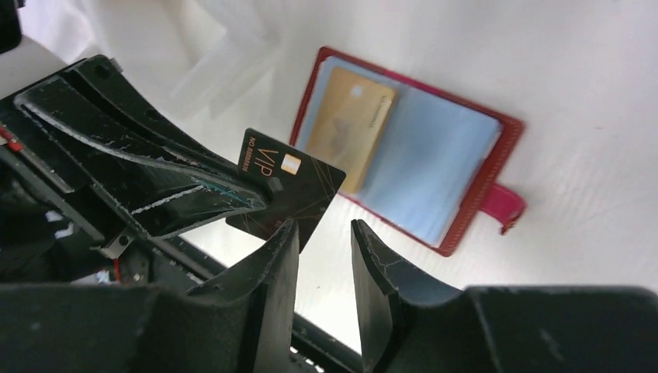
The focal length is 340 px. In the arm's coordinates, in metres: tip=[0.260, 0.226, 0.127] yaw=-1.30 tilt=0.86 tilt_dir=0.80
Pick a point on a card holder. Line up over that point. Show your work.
Card holder: at (404, 148)
Spot straight below the gripper: (401, 187)
Offset right in the image ≈ 0.003 m
Offset up in the image ≈ 0.028 m
Image right, in the arm's axes = (cos(yaw), sin(yaw)) = (cos(-1.30), sin(-1.30)) = (0.267, -0.964)
Image up, in the arm's axes = (-sin(yaw), cos(yaw)) = (0.964, 0.267)
Move = offset right · image right + offset up · image up = 0.003 · (0.267, -0.964) + 0.028 · (0.964, 0.267) = (0.028, 0.005) m
Target = tip + move = (0.260, 0.226) + (0.028, 0.005) = (0.288, 0.231) m
Distance to move = √(0.028² + 0.005²) = 0.028 m
Lined up before the move (within 0.02 m)? 0.028 ≥ 0.02, so no
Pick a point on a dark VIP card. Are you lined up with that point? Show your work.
Dark VIP card: at (288, 183)
Spot straight below the gripper: (401, 187)
Offset right in the image ≈ -0.034 m
Offset up in the image ≈ 0.013 m
Image right, in the arm's axes = (cos(yaw), sin(yaw)) = (cos(-1.30), sin(-1.30)) = (0.267, -0.964)
Image up, in the arm's axes = (-sin(yaw), cos(yaw)) = (0.964, 0.267)
Move = offset right · image right + offset up · image up = -0.034 · (0.267, -0.964) + 0.013 · (0.964, 0.267) = (0.003, 0.036) m
Target = tip + move = (0.260, 0.226) + (0.003, 0.036) = (0.263, 0.262) m
Distance to move = √(0.003² + 0.036²) = 0.036 m
Lined up (within 0.02 m)? 0.036 ≥ 0.02, so no
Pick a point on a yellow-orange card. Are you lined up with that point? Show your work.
Yellow-orange card: at (349, 125)
Spot straight below the gripper: (401, 187)
Offset right in the image ≈ -0.041 m
Offset up in the image ≈ 0.044 m
Image right, in the arm's axes = (cos(yaw), sin(yaw)) = (cos(-1.30), sin(-1.30)) = (0.267, -0.964)
Image up, in the arm's axes = (-sin(yaw), cos(yaw)) = (0.964, 0.267)
Move = offset right · image right + offset up · image up = -0.041 · (0.267, -0.964) + 0.044 · (0.964, 0.267) = (0.031, 0.051) m
Target = tip + move = (0.260, 0.226) + (0.031, 0.051) = (0.291, 0.277) m
Distance to move = √(0.031² + 0.051²) = 0.060 m
Lined up (within 0.02 m)? 0.060 ≥ 0.02, so no
